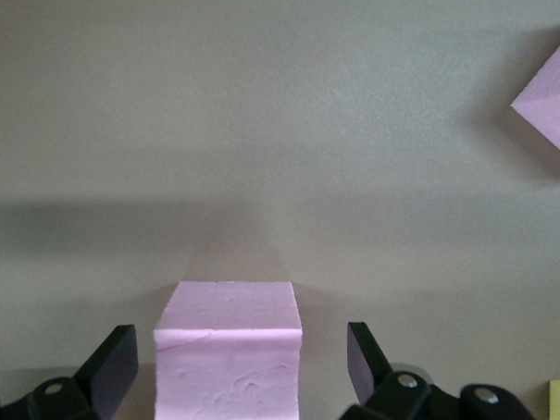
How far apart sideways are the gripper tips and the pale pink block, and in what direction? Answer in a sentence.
The left/right gap between the gripper fingers and the pale pink block measures 0.005 meters left.
